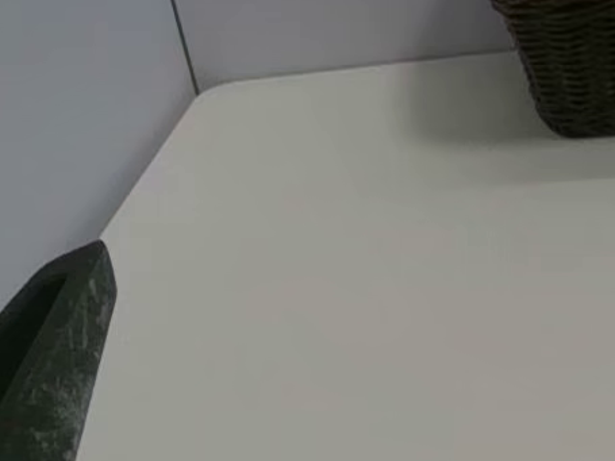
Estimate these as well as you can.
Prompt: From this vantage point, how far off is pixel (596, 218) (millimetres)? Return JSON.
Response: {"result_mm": 416}

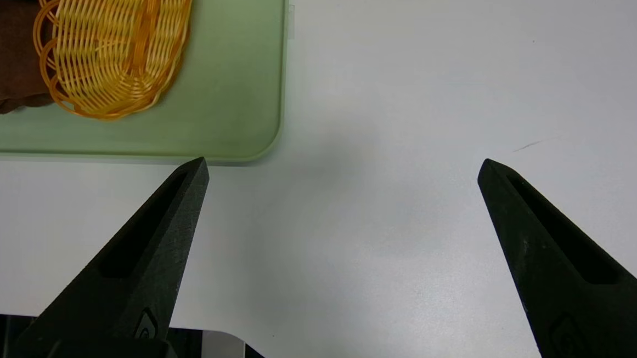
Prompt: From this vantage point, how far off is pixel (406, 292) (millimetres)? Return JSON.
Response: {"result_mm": 287}

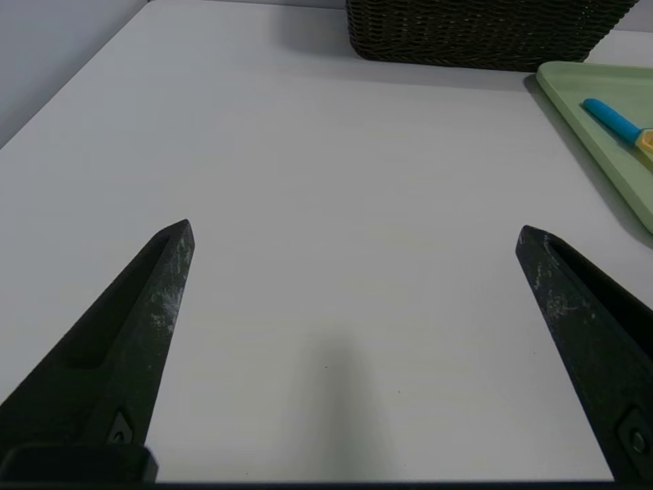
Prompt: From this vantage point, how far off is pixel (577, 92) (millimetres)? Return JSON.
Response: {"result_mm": 410}

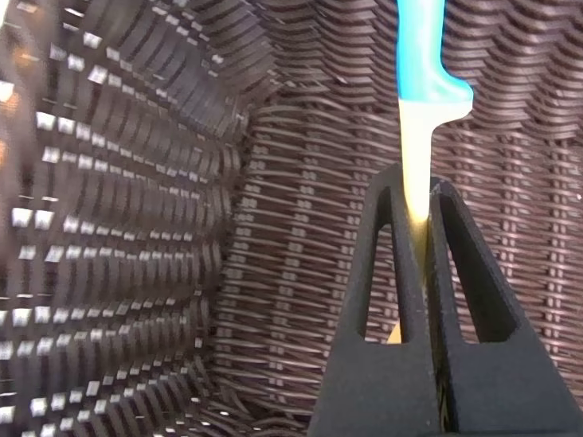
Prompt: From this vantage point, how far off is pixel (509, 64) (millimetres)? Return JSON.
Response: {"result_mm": 164}

